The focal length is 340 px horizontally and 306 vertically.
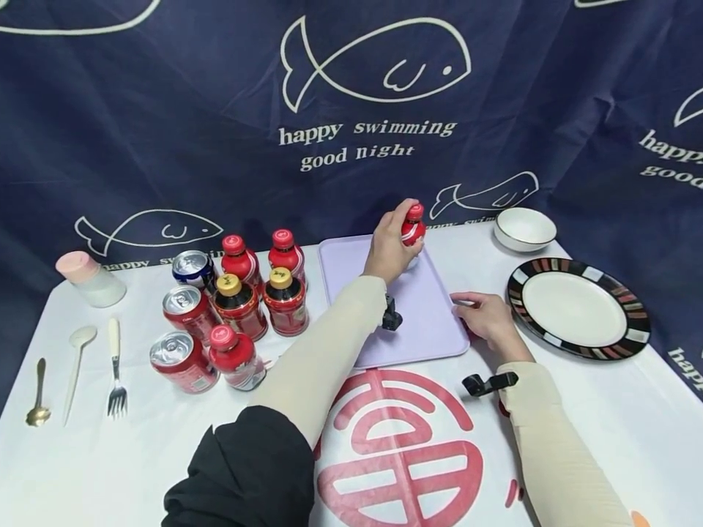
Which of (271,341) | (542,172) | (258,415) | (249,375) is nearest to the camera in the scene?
(258,415)

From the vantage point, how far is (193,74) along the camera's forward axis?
366mm

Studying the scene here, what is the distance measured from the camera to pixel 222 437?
0.278 m

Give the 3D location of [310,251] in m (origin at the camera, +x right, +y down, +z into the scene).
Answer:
(-0.083, -0.027, 0.687)

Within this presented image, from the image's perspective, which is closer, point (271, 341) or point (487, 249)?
point (271, 341)

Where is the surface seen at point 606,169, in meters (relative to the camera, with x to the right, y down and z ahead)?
(0.420, -0.173, 0.592)

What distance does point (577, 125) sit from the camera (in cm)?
59.8

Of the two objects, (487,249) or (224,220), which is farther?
(487,249)

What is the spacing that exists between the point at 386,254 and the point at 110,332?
48.0 centimetres

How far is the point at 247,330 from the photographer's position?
1.687 feet

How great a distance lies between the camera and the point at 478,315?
527mm

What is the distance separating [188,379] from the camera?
1.472 ft

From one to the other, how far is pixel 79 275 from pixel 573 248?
91.2 centimetres

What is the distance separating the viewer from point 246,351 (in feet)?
1.418

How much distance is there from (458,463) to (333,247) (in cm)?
43.2

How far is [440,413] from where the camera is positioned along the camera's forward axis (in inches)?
19.55

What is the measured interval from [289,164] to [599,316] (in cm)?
56.2

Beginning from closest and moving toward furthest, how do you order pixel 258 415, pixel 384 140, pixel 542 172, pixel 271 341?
1. pixel 258 415
2. pixel 384 140
3. pixel 271 341
4. pixel 542 172

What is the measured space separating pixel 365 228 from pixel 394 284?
134mm

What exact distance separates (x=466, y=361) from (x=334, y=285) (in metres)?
0.260

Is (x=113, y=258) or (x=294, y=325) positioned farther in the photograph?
(x=113, y=258)

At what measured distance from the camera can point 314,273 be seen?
65.5 cm

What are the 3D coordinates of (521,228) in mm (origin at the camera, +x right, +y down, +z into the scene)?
(329, -76, 687)
